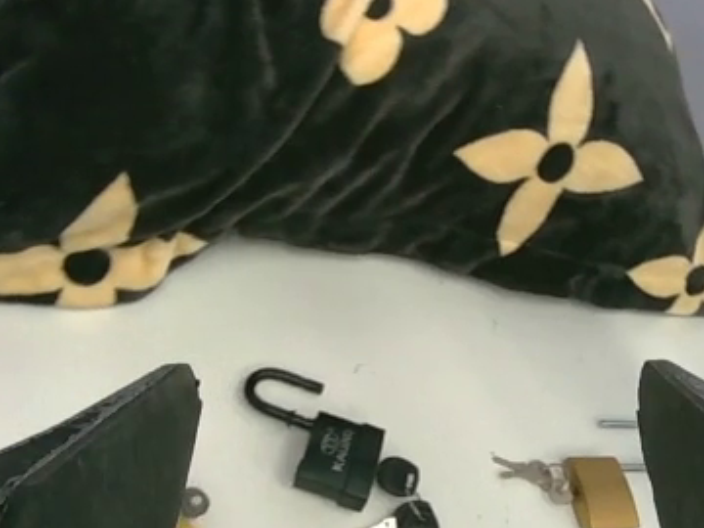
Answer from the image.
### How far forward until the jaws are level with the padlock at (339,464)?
13.6 centimeters

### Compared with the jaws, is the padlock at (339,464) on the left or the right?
left

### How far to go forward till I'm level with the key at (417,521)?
11.2 centimeters

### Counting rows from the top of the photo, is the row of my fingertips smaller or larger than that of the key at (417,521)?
smaller

